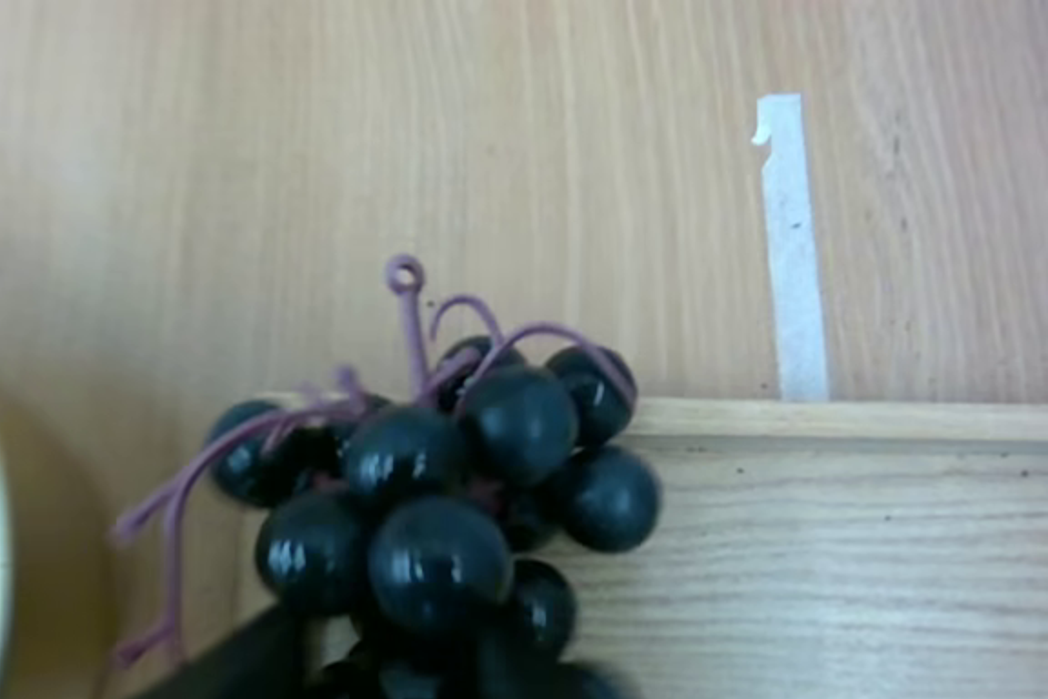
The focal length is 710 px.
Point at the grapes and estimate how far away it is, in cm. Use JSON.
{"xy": [428, 483], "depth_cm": 10.8}
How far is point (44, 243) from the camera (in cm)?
19.7
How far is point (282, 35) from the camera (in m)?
0.205
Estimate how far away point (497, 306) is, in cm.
18.5
